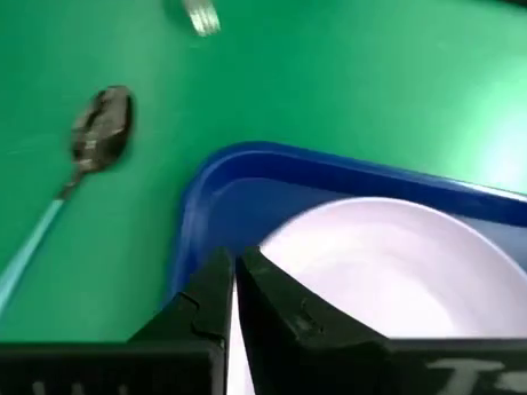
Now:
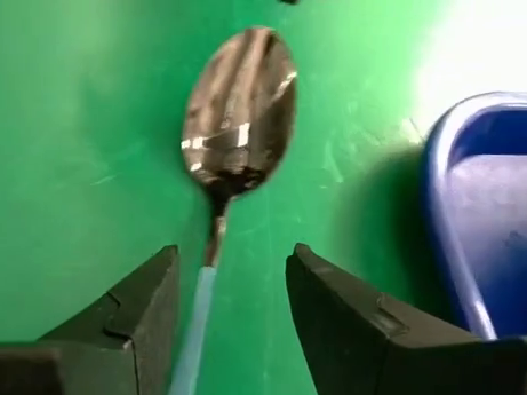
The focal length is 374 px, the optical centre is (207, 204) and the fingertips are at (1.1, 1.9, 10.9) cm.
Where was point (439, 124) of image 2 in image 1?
[214, 155]
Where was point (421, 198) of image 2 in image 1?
[182, 199]
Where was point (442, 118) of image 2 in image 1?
[217, 152]
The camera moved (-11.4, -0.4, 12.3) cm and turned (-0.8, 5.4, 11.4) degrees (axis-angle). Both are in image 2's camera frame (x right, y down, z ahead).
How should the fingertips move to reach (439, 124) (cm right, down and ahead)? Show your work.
Same point in image 1: (214, 155)
Lens distortion: small
With the camera's turn undone = (214, 155) rotated by (0.8, -5.4, -11.4) degrees = (168, 153)
Shift in x = 168 − 439 = -271 px
Pixels from centre = 168 − 207 = -39 px
Depth = (focal length × move right − pixels from centre × move ahead) / shift = (374 × (-11.4) − (-39) × 12.3) / (-271) = (-4263.6 − (-479.7)) / (-271) = -3783.9 / (-271) = 14.0 cm
Right of the camera = (x − centre x) × depth / focal length = (439 − 207) × 14.0 / 374 = 8.7 cm
Down from the camera = (y − centre y) × depth / focal length = (124 − 204) × 14.0 / 374 = -3.0 cm
From the fingertips = (right, down, depth) − fingertips = (8.7, -3.0, 14.0) − (1.1, 1.9, 10.9) = (7.6, -4.9, 3.1) cm
If I closed now, would that point be between the fingertips? no
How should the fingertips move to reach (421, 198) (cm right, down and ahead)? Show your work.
Same point in image 1: (182, 199)
Lens distortion: small
With the camera's turn undone = (182, 199) rotated by (0.8, -5.4, -11.4) degrees = (145, 202)
Shift in x = 145 − 421 = -276 px
Pixels from centre = 145 − 207 = -62 px
Depth = (focal length × move right − pixels from centre × move ahead) / shift = (374 × (-11.4) − (-62) × 12.3) / (-276) = (-4263.6 − (-762.6)) / (-276) = -3501 / (-276) = 12.7 cm
Right of the camera = (x − centre x) × depth / focal length = (421 − 207) × 12.7 / 374 = 7.3 cm
Down from the camera = (y − centre y) × depth / focal length = (198 − 204) × 12.7 / 374 = -0.2 cm
From the fingertips = (right, down, depth) − fingertips = (7.3, -0.2, 12.7) − (1.1, 1.9, 10.9) = (6.2, -2.1, 1.8) cm
If I closed now, would that point be between the fingertips? no
